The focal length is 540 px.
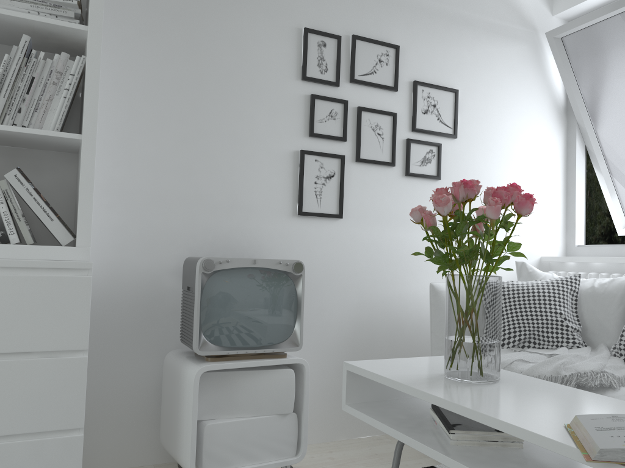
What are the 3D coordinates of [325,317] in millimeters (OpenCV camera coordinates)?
(62, 396, 2557)

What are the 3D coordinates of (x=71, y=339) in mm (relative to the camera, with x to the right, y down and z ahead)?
(-748, 326, 1676)

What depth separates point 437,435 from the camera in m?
1.50

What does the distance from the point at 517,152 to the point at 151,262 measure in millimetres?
2147

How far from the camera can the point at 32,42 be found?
1.97 metres

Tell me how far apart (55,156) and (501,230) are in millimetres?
2294

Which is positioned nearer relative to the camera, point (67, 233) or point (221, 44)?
point (67, 233)

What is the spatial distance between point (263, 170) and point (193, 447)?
1.19m

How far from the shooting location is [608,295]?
2.42 meters

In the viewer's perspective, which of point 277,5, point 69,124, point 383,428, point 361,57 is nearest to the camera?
point 383,428

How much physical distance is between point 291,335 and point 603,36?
2.37 m

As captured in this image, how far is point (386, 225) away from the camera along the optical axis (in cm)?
272

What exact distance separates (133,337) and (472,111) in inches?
83.0

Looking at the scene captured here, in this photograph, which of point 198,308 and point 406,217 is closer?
point 198,308

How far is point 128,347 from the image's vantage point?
217 centimetres

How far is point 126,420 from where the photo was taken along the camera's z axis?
2156 mm

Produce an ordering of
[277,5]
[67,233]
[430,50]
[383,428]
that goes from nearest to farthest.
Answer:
[383,428], [67,233], [277,5], [430,50]

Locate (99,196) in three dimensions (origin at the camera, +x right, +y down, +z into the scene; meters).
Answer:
(-0.84, -0.15, 2.14)

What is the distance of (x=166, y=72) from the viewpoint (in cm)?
227

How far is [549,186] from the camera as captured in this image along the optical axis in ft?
10.6

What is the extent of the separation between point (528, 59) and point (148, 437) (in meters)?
2.86

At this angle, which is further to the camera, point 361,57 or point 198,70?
point 361,57

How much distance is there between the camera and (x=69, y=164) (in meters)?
2.09
